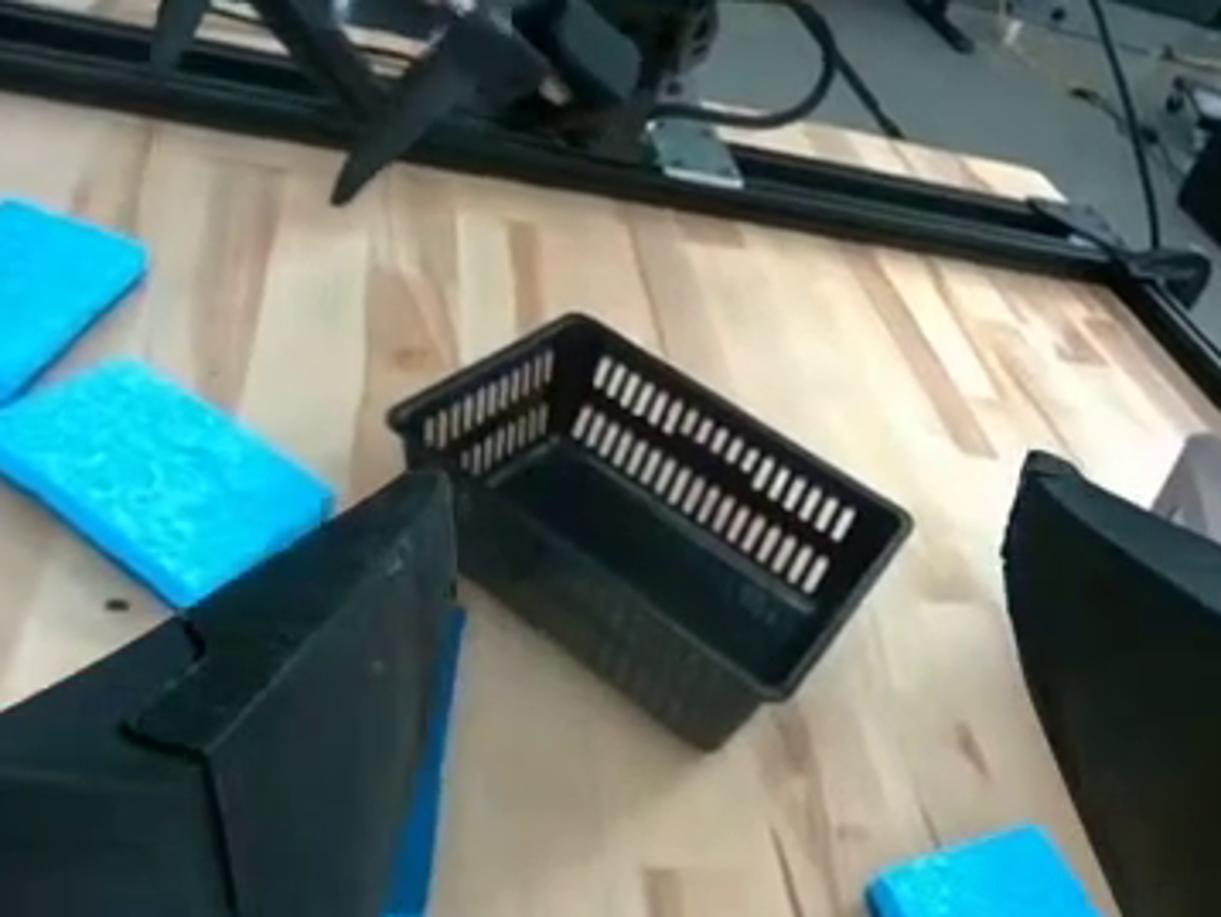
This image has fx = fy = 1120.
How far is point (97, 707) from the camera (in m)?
0.063
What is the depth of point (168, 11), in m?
0.319
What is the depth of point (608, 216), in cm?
63.3
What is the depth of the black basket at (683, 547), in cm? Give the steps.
Real size ≈ 10.8 cm
Opposite edges: (536, 626), (712, 392)
Size in pixels = √((712 - 536)² + (626 - 392)²) = 293 px
Depth = focal length · real size / size in pixels = 1120 · 10.8 / 293 = 41.3 cm
